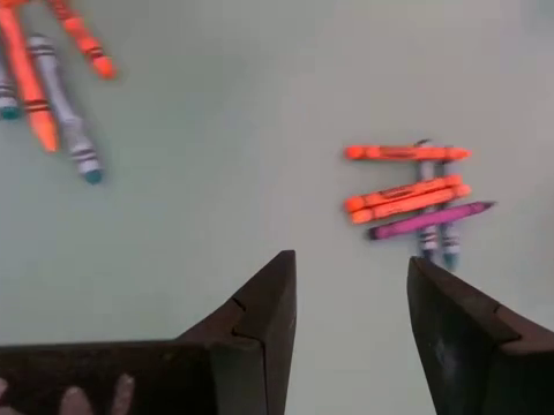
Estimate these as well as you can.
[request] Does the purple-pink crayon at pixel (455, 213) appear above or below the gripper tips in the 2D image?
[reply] above
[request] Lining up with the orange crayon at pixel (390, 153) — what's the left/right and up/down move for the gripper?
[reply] 0.037 m right; 0.003 m up
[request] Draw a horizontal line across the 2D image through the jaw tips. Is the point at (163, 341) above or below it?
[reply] below
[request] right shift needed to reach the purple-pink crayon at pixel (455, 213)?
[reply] yes
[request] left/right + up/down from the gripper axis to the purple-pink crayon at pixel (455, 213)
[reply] 0.080 m right; 0.034 m down
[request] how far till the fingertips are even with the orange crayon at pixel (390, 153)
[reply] roughly 0.153 m
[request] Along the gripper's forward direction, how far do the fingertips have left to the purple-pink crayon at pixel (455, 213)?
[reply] roughly 0.137 m
